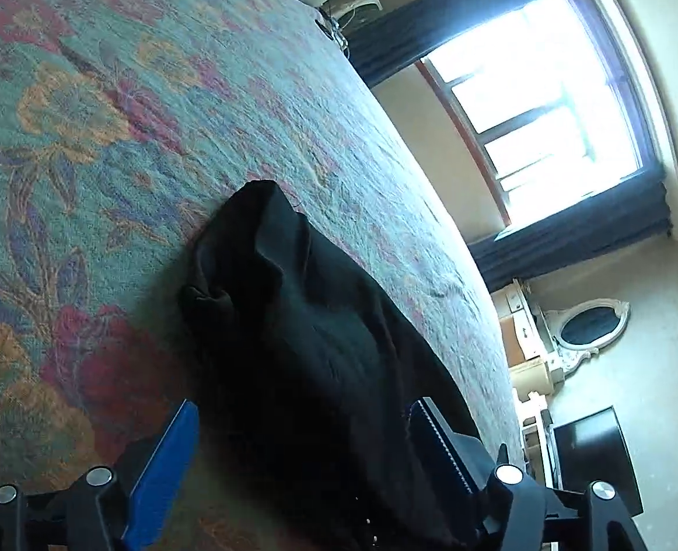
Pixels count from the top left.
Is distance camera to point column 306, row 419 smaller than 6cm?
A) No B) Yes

A

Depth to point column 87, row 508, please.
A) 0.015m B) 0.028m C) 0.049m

C

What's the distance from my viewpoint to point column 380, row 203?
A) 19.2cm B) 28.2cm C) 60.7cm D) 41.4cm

C

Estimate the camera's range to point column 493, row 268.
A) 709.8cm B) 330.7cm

B

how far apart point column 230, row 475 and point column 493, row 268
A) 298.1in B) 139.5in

B

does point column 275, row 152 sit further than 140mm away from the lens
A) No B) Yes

B

